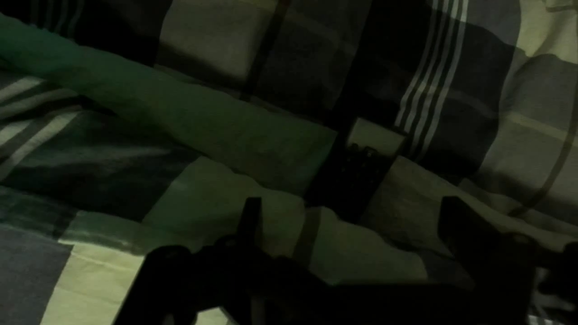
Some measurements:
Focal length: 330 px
**Is pixel (202, 186) in front of pixel (426, 48), as seen from the camera? Yes or no?**
yes

**Of pixel (38, 83) and pixel (49, 284), which lies nearer to the camera?**
pixel (49, 284)

**Work out which of pixel (159, 20) and pixel (553, 143) is closer to the camera.**
pixel (159, 20)

**What distance separates pixel (415, 161) from the camera? (Unit: centimeters) No need to be exact. Digits only.**
33

